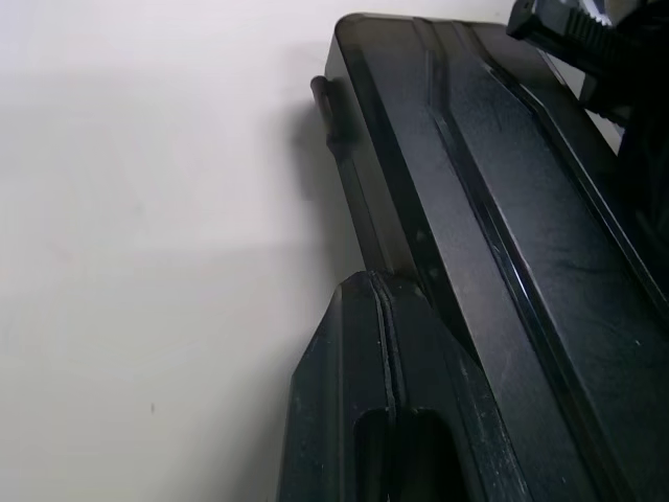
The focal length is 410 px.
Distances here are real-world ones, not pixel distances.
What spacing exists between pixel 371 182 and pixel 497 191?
0.100 feet

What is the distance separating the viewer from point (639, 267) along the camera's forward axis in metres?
0.096

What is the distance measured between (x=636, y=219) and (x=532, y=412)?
0.214 feet

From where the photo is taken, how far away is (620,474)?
6.9 centimetres

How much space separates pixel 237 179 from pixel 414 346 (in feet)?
0.257

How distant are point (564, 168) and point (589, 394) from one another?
0.060 meters

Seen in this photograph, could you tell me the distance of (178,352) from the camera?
94 millimetres

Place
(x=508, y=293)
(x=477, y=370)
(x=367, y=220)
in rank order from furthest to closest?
(x=367, y=220) > (x=508, y=293) > (x=477, y=370)

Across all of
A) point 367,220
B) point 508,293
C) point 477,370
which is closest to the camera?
point 477,370

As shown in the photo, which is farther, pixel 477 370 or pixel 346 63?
pixel 346 63

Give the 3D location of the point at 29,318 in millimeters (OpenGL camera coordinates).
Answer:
(-69, -15, -92)

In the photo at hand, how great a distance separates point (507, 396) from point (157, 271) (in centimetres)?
8.3

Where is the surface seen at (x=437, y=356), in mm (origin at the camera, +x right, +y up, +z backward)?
(16, -16, -64)

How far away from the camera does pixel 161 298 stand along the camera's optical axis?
0.099m

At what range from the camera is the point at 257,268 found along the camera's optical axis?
0.108 m

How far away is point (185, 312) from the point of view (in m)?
0.099

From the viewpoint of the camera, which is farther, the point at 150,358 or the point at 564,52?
the point at 564,52

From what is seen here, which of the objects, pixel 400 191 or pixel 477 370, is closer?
pixel 477 370

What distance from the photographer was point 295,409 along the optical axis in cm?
5.9

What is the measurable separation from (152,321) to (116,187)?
0.135 feet

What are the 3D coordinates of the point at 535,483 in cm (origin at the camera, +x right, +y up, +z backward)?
(3.3, -3.8, -6.6)

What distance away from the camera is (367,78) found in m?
0.116

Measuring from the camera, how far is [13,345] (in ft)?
0.291
